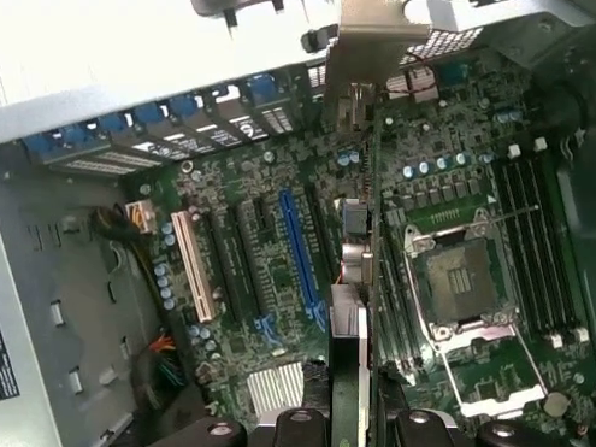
1. How far into the scene is the point at (393, 83), counting from the camera?
33.3 cm
2. the point at (505, 260) further from lens than the point at (231, 112)
yep
3. What's the distance from my viewpoint to the point at (212, 390)?
38.1 cm
4. What's the camera depth reading for the point at (409, 228)?
36.2 cm
5. Depth of the point at (487, 412) from the viewer?
31.3 cm
6. What's the distance from my viewpoint to the point at (365, 427)?
12.8 cm
7. In three-dimensional space, how far apart are the point at (487, 412) and the point at (409, 228)?
14.2 cm
